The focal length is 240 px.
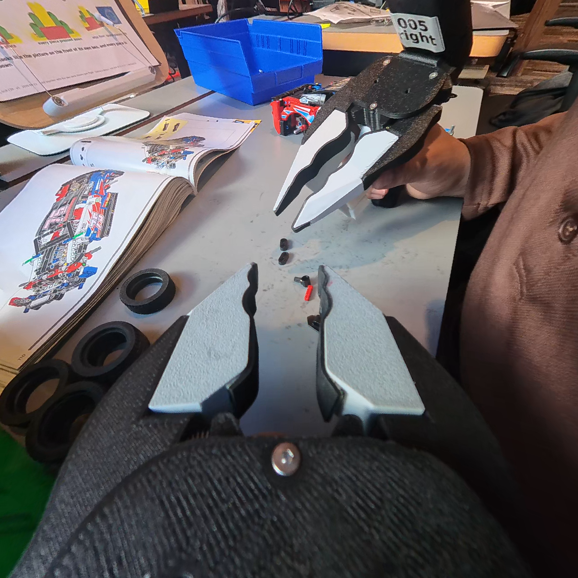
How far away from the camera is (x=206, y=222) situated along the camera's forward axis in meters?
0.287

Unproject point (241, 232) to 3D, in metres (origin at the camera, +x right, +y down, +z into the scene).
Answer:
(-0.053, -0.063, 0.273)

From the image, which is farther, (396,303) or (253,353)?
(396,303)

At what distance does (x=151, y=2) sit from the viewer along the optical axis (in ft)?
4.806

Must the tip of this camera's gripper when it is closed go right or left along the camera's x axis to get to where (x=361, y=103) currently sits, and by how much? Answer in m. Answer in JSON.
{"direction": "right", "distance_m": 0.060}

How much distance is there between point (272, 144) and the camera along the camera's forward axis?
41.0 centimetres

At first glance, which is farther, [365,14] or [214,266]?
[365,14]

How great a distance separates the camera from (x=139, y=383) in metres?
0.069

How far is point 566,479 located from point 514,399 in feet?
0.129

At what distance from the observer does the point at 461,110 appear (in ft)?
1.522

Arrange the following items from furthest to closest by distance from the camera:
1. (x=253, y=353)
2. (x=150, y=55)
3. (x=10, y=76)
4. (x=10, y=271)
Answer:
(x=150, y=55)
(x=10, y=76)
(x=10, y=271)
(x=253, y=353)

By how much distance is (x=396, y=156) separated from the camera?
0.178 metres

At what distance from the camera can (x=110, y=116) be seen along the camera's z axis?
51.5cm

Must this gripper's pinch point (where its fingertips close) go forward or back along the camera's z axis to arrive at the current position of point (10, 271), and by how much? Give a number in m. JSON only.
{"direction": "forward", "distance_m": 0.080}

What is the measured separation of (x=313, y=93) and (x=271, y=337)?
0.378 m

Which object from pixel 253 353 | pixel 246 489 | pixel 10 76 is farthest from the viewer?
pixel 10 76

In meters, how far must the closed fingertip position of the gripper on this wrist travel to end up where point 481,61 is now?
0.788

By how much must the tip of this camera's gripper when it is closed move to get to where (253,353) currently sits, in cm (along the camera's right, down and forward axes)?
(-1.1, 3.6, -7.4)

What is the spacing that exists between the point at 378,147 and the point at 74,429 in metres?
0.287

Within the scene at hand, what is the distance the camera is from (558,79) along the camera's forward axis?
2.586 feet

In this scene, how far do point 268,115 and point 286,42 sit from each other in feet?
0.897

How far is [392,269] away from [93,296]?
0.271m

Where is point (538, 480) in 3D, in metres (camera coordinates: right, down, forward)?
(0.131, 0.101, 0.127)

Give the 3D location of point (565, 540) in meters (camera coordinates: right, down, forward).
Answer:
(0.126, 0.114, 0.111)

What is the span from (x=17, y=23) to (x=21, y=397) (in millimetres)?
498

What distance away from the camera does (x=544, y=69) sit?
274.4 cm

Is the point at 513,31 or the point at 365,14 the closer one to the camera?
the point at 513,31
